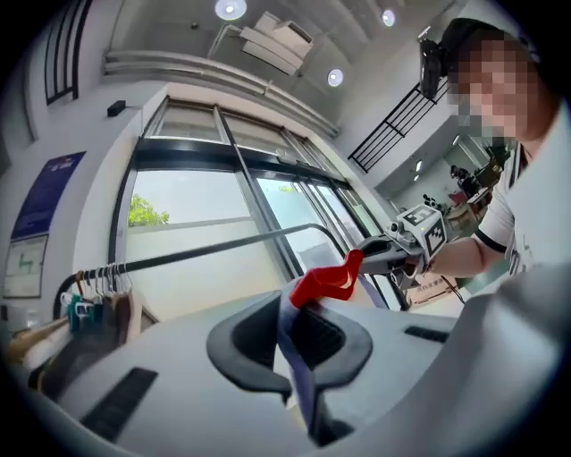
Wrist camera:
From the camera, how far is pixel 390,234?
about 0.24 m
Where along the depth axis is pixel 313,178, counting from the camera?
about 2.02 m
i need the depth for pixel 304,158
about 2.56 m
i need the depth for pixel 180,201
about 0.75 m
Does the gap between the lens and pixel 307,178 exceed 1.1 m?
yes
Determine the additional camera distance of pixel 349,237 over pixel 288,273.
about 0.71 m
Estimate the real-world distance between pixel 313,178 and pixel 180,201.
about 1.80 m
